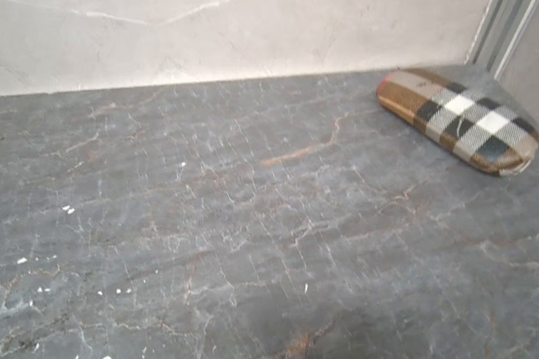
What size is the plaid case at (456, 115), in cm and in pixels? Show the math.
Physical span: about 15.8 cm
Edge pixels: (391, 72), (529, 163)
Apparent span = sqrt((529 - 391)^2 + (163 - 72)^2) = 165 px
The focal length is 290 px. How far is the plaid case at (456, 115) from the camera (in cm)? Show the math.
Depth = focal length * physical span / apparent span = 290 * 15.8 / 165 = 27.8 cm
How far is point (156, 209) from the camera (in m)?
0.257
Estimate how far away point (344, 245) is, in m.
0.225
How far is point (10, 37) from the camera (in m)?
0.369
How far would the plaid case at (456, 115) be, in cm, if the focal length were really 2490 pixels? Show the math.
Depth = focal length * physical span / apparent span = 2490 * 15.8 / 165 = 238.4 cm
